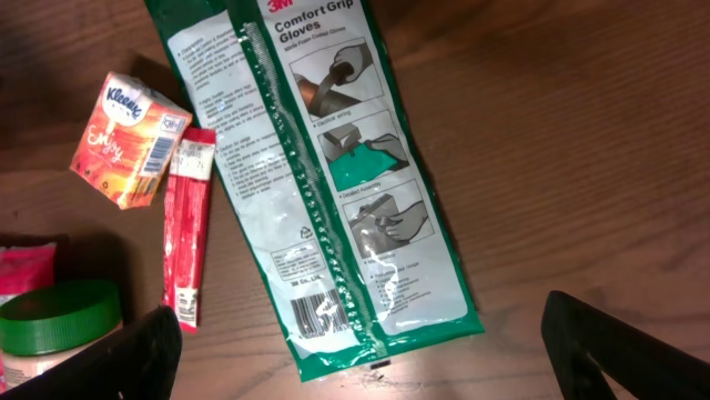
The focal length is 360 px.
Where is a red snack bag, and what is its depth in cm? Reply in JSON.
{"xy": [191, 166], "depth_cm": 24.3}
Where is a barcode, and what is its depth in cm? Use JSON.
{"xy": [318, 311], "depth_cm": 25.3}
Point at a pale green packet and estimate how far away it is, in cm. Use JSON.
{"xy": [331, 195], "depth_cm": 23.6}
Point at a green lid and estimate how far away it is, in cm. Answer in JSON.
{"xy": [58, 317], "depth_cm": 22.6}
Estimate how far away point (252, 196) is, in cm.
24.5
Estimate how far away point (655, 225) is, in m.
0.238
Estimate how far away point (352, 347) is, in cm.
25.7
